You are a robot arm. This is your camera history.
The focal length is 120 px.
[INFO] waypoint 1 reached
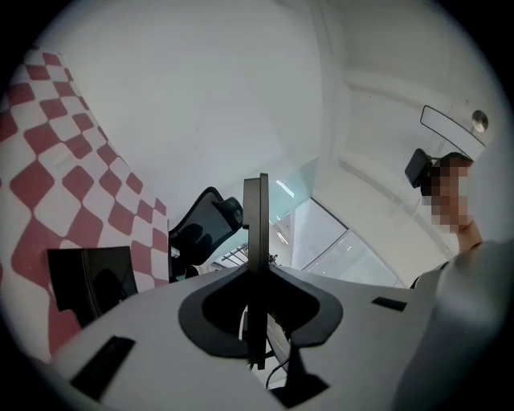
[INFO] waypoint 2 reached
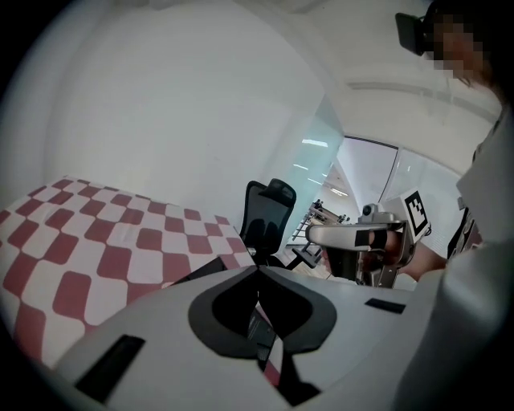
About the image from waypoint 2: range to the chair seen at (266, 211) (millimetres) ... 997
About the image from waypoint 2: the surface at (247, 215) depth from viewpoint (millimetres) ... 920
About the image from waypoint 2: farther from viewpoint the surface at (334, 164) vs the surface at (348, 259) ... surface at (334, 164)
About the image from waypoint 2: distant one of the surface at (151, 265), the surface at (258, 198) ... surface at (258, 198)
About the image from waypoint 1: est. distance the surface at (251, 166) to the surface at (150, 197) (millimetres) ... 995
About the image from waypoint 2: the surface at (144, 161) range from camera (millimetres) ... 693
